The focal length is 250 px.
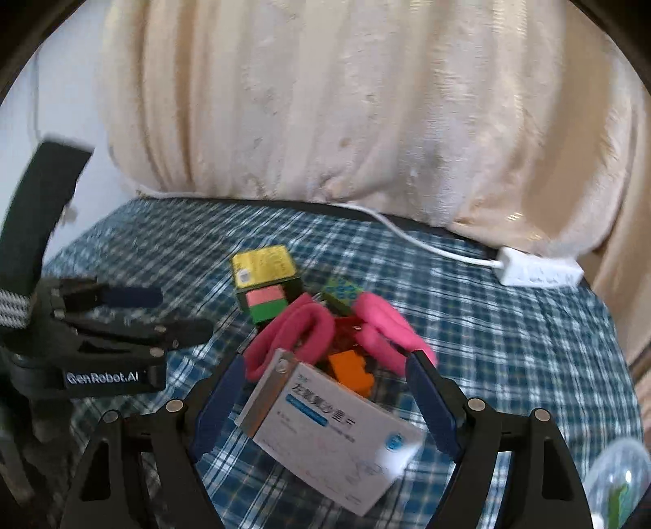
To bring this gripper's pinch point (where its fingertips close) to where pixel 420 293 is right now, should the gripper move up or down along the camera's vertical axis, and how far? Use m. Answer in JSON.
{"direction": "up", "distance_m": 0.029}

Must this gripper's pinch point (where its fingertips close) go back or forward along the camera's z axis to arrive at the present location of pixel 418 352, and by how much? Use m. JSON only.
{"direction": "back", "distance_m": 0.024}

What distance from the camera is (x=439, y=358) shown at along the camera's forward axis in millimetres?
196

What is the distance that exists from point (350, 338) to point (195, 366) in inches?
5.22

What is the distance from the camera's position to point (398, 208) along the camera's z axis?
0.383m

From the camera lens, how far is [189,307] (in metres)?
0.240

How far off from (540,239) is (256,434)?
36.2 cm

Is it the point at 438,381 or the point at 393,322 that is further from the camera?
the point at 393,322

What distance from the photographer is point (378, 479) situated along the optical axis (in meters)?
0.102

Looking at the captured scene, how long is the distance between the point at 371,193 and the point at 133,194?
67.5 cm

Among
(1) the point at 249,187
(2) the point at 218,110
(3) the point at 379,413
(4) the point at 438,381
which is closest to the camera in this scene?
(4) the point at 438,381

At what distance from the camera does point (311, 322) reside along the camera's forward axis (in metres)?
0.174

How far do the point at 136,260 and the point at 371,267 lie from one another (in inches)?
14.00

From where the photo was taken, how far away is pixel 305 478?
112 millimetres

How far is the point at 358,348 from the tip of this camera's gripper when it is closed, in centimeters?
5.1

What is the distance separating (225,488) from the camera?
113mm

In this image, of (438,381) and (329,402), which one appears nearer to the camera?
(438,381)

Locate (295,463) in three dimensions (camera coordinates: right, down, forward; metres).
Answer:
(-0.018, 0.102, 0.118)

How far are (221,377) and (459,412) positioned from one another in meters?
0.087

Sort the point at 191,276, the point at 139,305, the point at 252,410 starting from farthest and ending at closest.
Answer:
1. the point at 191,276
2. the point at 139,305
3. the point at 252,410

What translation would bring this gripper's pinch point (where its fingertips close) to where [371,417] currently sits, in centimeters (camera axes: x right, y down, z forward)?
(2.2, 3.2, -1.2)

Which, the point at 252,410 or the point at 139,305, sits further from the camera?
the point at 139,305

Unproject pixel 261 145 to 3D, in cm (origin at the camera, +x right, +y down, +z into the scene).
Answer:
(-12.1, -25.6, 39.5)

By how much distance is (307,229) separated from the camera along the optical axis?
1.223 ft

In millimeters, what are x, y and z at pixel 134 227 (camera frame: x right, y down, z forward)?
(-412, -126, 408)

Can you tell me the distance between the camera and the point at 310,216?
405mm

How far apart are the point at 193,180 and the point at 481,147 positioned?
0.589m
